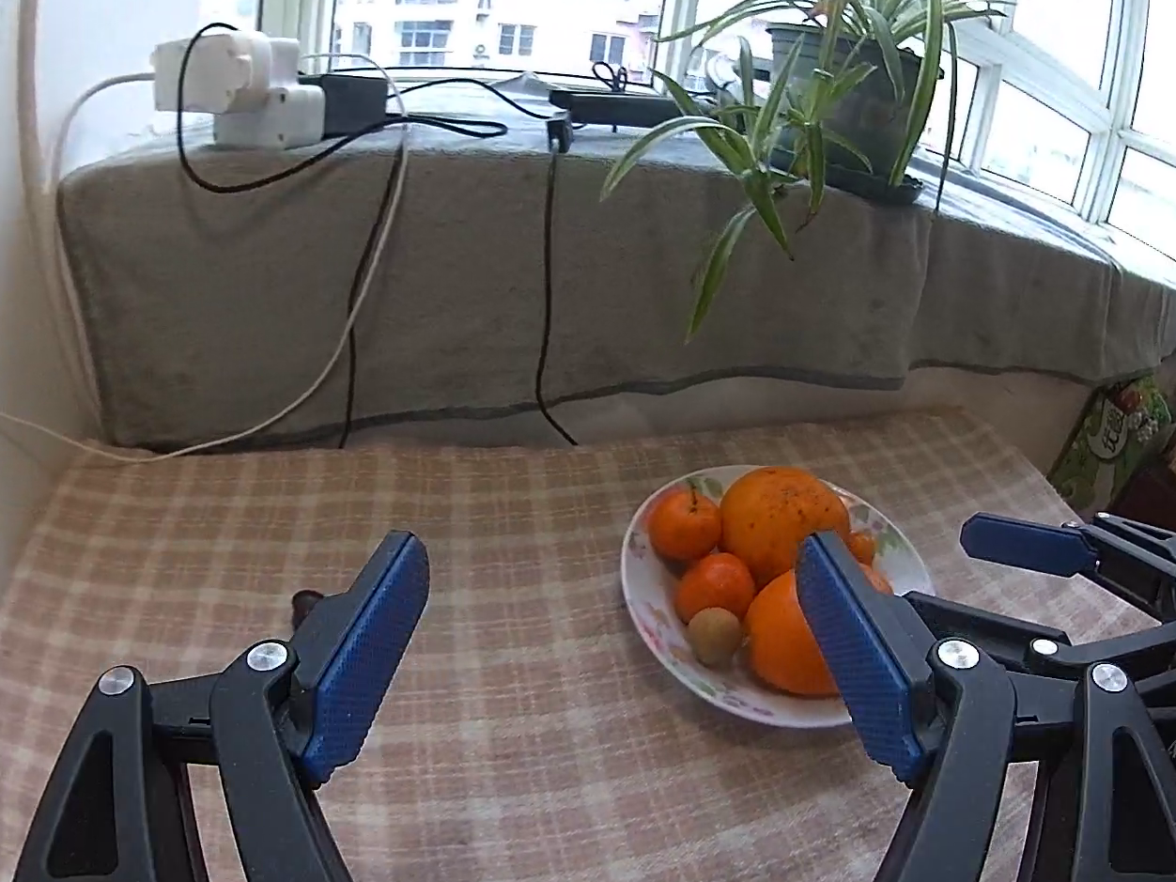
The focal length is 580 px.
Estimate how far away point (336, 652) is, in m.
0.074
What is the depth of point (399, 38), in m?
0.893
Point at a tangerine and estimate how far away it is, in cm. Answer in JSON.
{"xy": [683, 520], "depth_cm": 28.6}
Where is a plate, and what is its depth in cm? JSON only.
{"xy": [647, 575], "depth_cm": 28.5}
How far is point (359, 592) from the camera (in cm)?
9.0
